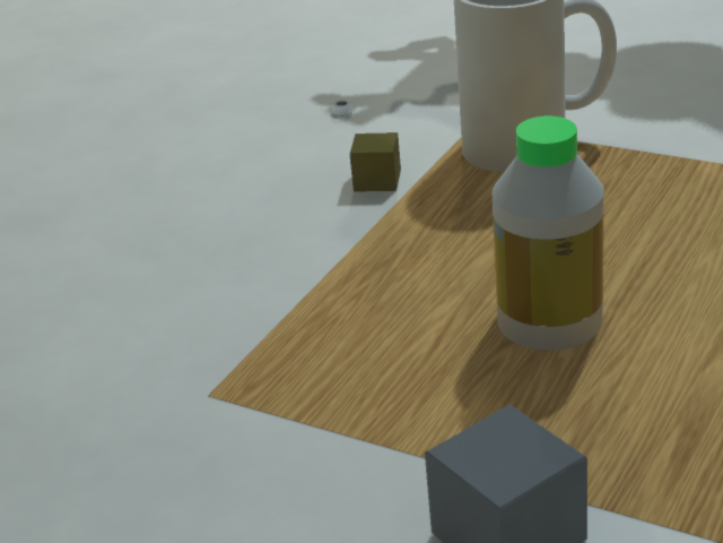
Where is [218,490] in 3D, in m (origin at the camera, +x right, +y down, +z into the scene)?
(-0.068, 0.103, 0.624)

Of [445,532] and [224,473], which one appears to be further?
[224,473]

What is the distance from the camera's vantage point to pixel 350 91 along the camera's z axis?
0.989 metres

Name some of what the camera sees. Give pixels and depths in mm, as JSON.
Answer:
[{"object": "bottle", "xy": [548, 240], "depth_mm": 656}, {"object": "mug", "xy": [519, 70], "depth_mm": 820}, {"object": "block", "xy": [375, 162], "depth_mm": 843}]

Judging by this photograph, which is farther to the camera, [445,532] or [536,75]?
[536,75]

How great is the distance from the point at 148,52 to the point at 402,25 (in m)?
0.211

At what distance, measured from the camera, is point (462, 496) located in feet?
1.799

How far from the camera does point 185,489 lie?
2.058ft

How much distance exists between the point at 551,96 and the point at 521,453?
345 millimetres

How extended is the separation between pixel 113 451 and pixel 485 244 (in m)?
0.259

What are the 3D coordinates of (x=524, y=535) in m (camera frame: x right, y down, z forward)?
(0.067, 0.109, 0.544)

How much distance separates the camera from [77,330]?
0.750m

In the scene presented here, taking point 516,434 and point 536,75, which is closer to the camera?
point 516,434

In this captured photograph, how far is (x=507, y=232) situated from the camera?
2.187 feet

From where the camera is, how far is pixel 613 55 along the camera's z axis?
860 mm

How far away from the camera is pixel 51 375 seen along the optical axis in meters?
0.716

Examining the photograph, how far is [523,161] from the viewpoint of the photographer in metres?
0.655

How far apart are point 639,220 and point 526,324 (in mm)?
146
